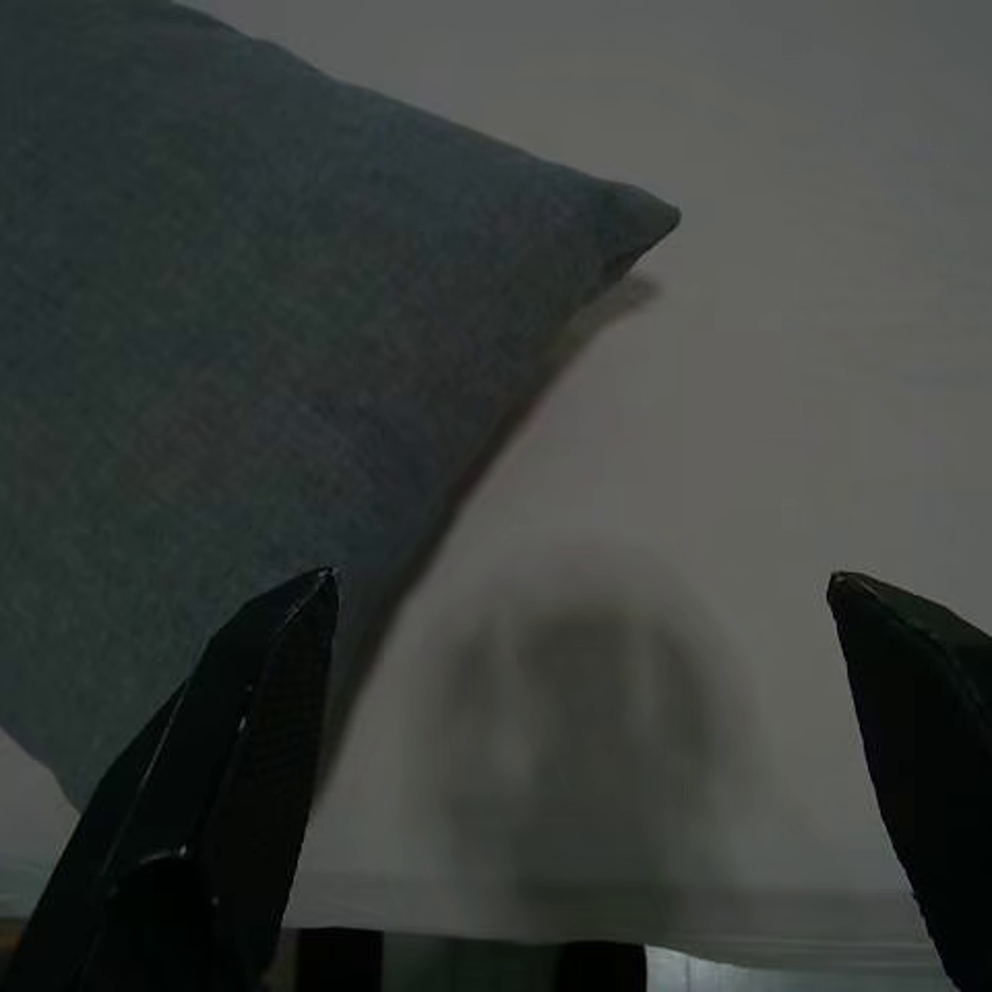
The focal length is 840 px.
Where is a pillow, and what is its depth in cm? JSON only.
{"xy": [147, 350], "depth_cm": 23.5}
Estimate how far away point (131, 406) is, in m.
0.231
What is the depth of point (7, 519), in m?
0.227
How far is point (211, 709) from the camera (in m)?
0.079
